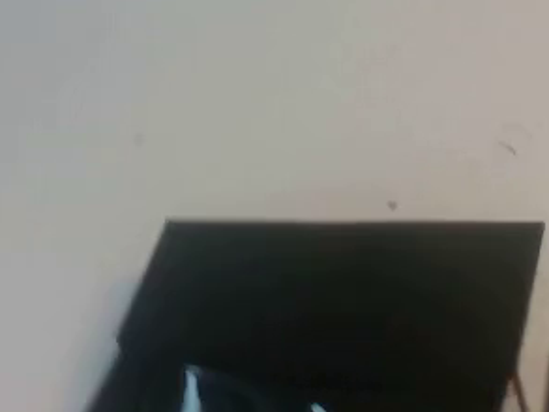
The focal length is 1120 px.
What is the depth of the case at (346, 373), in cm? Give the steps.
Actual size: about 16.4 cm
Edges: (120, 331), (527, 407)
Size in pixels = sqrt((527 - 120)^2 + (407 - 331)^2) = 414 px
Distance from the camera = focal length * actual size / size in pixels = 1120 * 16.4 / 414 = 44.4 cm
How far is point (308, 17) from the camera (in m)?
0.673
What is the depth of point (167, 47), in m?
0.702
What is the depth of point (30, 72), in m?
0.739
